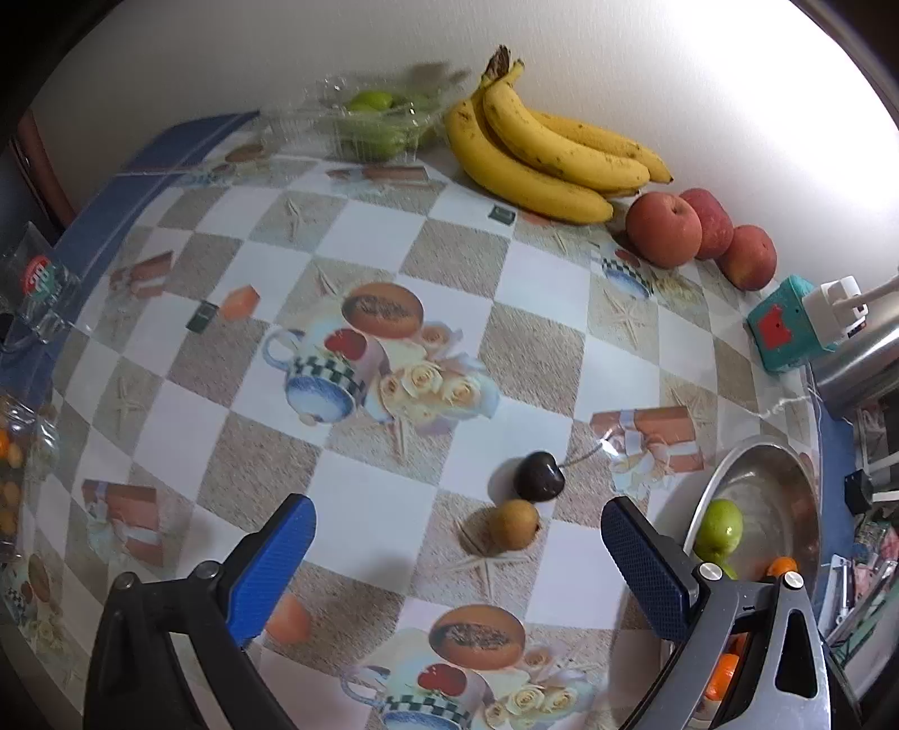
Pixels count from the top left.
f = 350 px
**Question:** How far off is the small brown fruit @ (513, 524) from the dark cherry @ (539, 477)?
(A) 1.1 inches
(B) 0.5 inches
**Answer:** (A)

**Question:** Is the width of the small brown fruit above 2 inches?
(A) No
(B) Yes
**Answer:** (A)

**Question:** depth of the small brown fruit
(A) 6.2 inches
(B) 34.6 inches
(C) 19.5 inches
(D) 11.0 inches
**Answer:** (A)

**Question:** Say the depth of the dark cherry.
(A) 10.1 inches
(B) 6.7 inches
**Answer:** (B)

